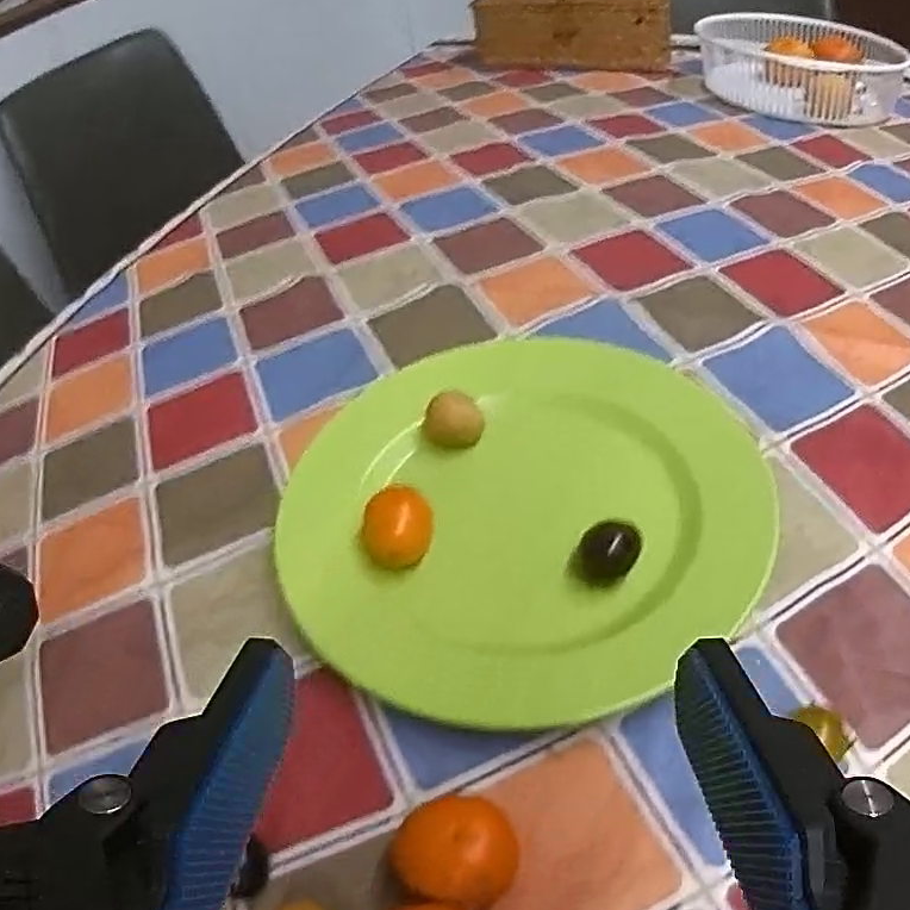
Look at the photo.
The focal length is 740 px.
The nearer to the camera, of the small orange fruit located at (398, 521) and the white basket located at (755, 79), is the small orange fruit.
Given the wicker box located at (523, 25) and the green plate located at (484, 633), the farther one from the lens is the wicker box.
